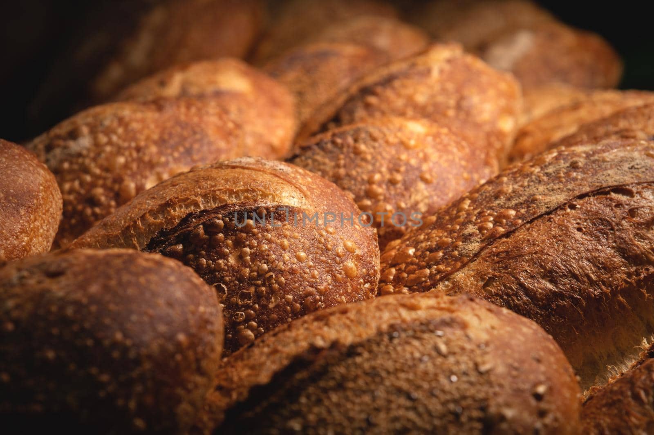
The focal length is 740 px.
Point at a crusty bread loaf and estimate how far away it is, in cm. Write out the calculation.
Position in the image: (248, 244)
Edge pixels: (101, 221), (376, 268)
Size in pixels = √((376 - 101)² + (268 - 221)²) = 279 px
True size ≈ 13.0 cm
Distance = focal length × true size / size in pixels = 740 × 13.0 / 279 = 34.5 cm
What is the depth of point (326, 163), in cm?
41.5
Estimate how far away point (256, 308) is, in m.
0.338
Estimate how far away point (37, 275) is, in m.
0.278
